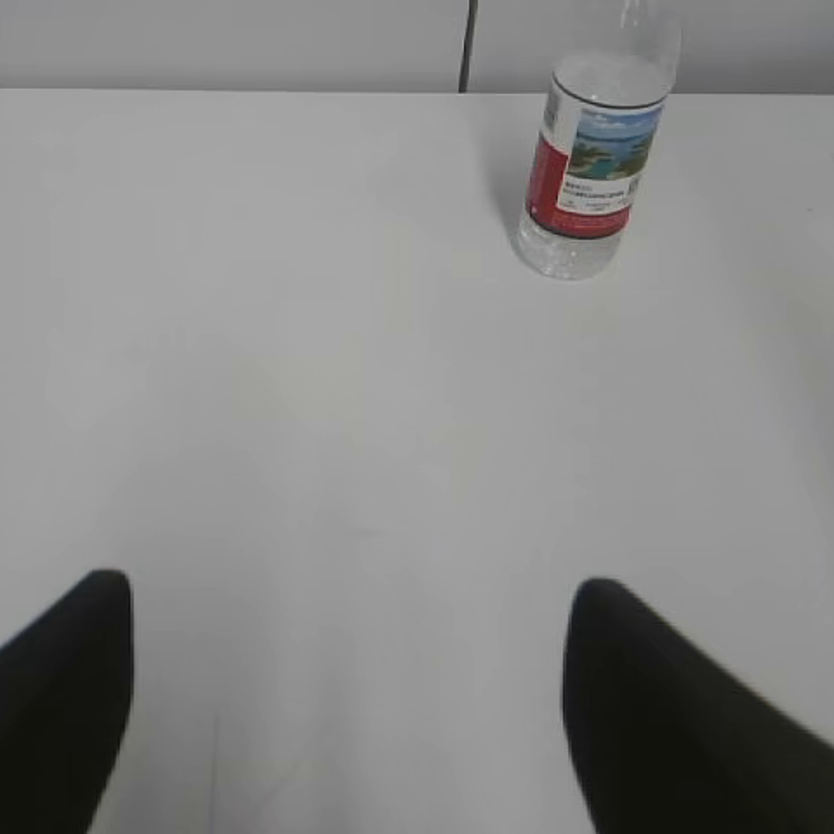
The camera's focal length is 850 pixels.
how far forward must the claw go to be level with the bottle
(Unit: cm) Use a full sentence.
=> In the pointing direction, the distance still to close between the jaws and the bottle is 39.5 cm.
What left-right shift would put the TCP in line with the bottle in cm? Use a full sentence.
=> Taken left-right from the claw, the bottle is located 13.9 cm right.
